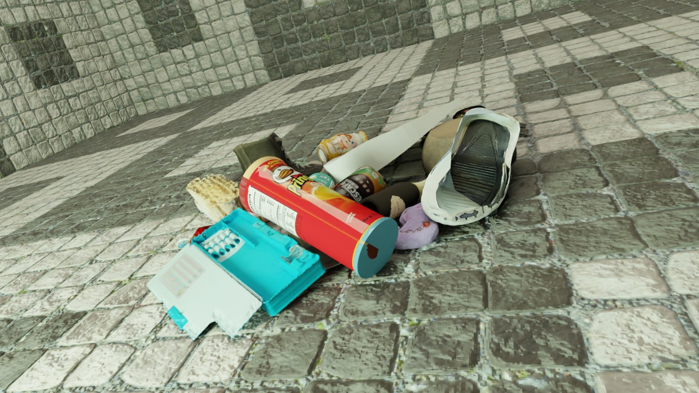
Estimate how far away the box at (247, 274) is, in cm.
67.6
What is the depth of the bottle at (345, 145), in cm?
109.7
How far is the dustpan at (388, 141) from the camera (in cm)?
95.1
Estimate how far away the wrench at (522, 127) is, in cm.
100.2
